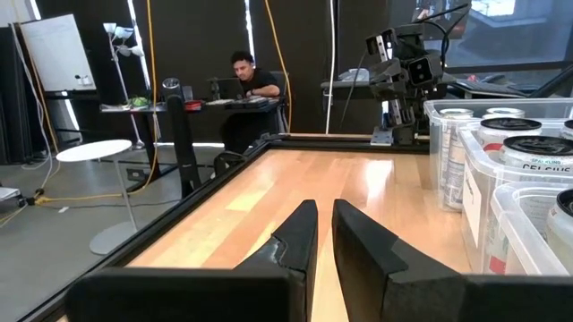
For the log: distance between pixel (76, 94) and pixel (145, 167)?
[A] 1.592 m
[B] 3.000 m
A
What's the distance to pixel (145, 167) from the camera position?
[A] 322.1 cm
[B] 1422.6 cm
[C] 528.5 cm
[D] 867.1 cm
A
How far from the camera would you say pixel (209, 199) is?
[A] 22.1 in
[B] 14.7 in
A
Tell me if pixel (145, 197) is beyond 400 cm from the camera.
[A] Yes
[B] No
B
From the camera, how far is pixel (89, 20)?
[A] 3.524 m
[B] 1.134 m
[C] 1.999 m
A
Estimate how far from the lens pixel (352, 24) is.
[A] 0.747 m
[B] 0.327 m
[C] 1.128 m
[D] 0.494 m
C
